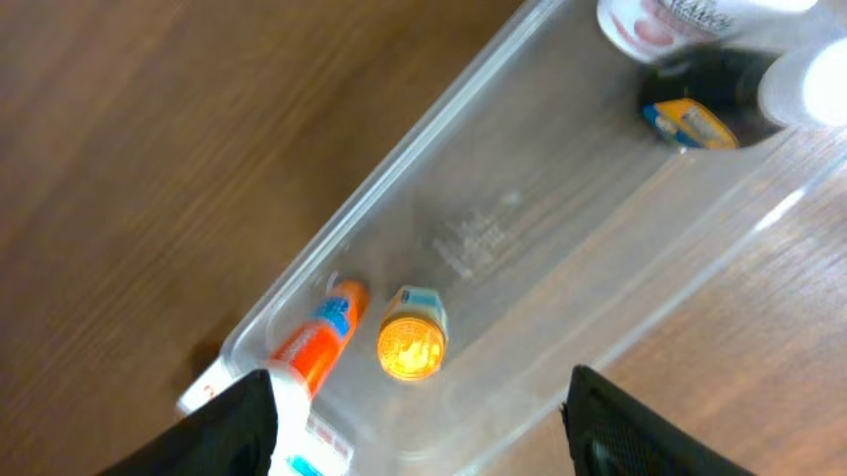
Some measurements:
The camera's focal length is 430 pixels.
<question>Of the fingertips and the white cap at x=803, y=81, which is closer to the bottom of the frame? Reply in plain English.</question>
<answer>The fingertips are closer to the bottom edge than the white cap at x=803, y=81.</answer>
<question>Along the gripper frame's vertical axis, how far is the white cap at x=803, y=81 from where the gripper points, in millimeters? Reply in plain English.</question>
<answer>56mm up.</answer>
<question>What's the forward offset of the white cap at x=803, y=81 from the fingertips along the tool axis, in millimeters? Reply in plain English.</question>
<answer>93mm or so.</answer>
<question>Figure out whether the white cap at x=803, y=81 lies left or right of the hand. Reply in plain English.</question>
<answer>Should be right.</answer>
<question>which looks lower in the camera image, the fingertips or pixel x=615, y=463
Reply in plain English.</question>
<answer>In the camera image, pixel x=615, y=463 appears lower than the fingertips.</answer>
